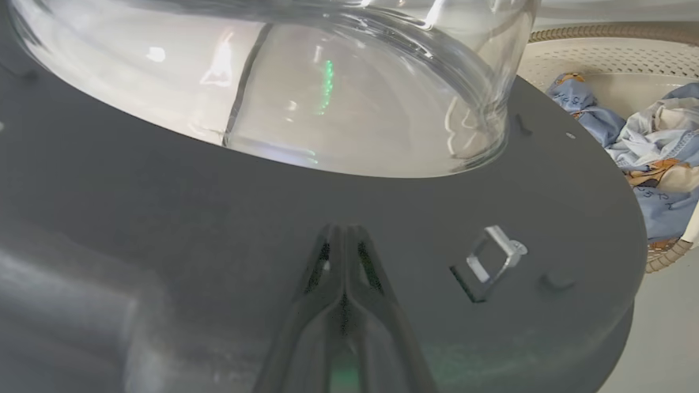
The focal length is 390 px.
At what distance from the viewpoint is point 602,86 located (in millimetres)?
485

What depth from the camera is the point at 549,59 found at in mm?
483

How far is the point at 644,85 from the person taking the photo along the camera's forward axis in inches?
17.85

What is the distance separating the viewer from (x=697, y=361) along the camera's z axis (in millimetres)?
455

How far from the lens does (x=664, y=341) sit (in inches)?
19.15

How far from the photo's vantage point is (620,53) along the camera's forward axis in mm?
420

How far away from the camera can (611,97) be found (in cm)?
48.3
